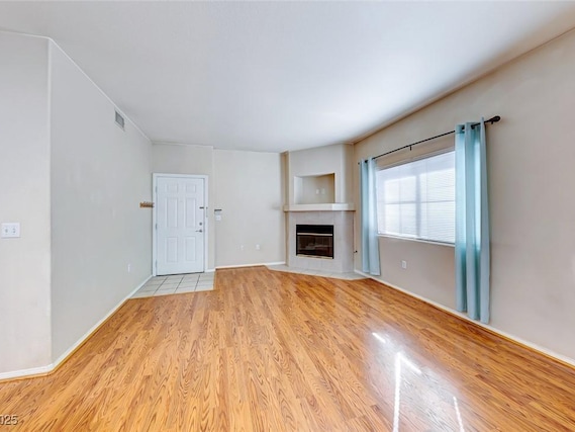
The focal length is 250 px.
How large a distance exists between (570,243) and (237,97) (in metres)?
3.32

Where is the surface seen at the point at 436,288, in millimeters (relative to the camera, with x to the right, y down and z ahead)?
(1858, 911, 3112)

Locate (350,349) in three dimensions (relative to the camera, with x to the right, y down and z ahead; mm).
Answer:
(541, 1159, 2146)

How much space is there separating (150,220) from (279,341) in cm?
351

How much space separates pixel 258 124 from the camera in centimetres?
378

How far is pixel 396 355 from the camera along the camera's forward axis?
80.9 inches

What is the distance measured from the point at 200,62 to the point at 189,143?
2.76 metres

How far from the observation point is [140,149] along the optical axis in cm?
401

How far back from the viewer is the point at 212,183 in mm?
5011

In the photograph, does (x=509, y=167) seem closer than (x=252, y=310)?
Yes

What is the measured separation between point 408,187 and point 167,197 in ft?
13.8

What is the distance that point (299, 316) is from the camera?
284 cm

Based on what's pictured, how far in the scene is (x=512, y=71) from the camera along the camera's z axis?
7.47 feet

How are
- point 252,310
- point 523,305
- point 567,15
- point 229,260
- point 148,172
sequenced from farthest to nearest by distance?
point 229,260
point 148,172
point 252,310
point 523,305
point 567,15

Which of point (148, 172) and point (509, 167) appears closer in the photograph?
point (509, 167)

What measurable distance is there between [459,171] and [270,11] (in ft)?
7.77

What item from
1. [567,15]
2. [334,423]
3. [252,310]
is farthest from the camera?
[252,310]

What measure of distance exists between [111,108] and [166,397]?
3.10 metres

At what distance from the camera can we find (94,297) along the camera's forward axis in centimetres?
249

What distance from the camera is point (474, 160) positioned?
8.36 feet

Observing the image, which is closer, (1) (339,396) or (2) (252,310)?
(1) (339,396)

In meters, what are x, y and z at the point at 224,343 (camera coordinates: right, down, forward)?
(-0.58, 1.16, 2.24)

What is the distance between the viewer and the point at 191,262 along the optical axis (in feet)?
15.9
